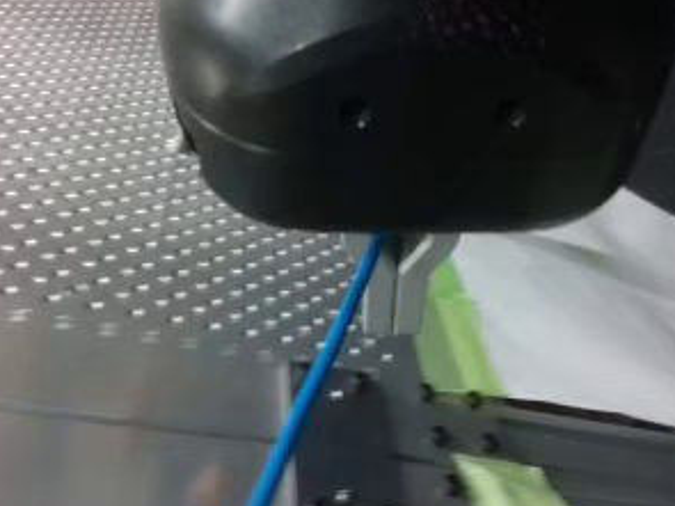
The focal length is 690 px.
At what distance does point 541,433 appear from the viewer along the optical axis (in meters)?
0.395

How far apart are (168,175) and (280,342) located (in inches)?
6.39

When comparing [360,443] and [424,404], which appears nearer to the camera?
[360,443]

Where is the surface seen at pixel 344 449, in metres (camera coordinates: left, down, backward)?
(-0.003, 0.093, -0.323)

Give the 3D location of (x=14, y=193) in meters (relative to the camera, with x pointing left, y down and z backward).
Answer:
(0.184, -0.034, -0.400)

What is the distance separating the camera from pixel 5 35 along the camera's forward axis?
55.3cm

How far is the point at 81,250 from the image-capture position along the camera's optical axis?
0.379 metres

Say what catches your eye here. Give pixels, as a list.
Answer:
- blue cable [300, 415]

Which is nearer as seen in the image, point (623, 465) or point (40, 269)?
point (40, 269)

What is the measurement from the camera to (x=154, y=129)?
51.4 cm

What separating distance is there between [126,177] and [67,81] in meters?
0.129

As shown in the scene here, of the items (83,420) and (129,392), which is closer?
(83,420)

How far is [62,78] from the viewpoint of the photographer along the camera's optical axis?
0.527 meters

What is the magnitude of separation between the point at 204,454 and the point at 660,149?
69.7 centimetres

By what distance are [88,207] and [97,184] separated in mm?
26

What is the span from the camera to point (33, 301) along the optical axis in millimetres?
338

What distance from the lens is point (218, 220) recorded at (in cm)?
44.8

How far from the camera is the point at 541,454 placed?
381 millimetres
